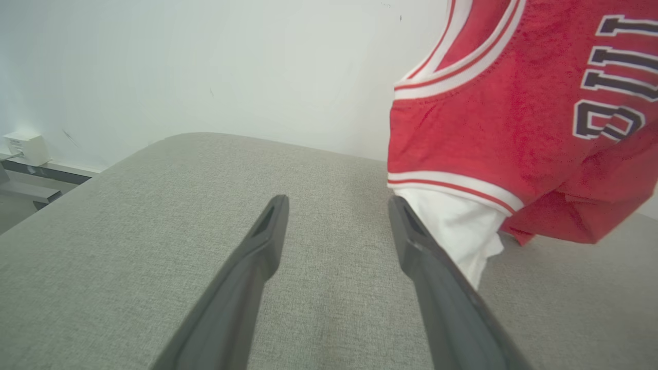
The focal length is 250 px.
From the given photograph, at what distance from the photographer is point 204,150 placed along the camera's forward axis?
395 mm

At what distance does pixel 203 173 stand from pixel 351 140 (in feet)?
1.29

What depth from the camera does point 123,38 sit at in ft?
1.81

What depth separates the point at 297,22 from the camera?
518mm

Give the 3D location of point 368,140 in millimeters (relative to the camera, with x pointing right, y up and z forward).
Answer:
(102, 143, 632)

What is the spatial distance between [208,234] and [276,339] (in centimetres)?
12.3

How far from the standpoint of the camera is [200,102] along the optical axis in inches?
24.13

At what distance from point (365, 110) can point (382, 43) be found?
0.468ft

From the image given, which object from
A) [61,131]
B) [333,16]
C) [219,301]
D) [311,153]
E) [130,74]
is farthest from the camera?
[61,131]

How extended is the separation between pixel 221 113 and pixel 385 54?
41.6 centimetres

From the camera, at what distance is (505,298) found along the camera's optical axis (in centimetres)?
22.5

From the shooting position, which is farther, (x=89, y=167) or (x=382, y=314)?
(x=89, y=167)

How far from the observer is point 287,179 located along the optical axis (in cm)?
34.4

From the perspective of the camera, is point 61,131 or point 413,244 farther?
point 61,131

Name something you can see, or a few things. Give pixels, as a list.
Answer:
- jersey (513,129)
- small white box (23,146)

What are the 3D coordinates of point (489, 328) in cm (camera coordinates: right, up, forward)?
(3.7, -3.0, 5.6)

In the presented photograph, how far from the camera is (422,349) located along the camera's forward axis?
18.0cm

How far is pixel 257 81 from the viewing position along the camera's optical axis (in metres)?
0.58
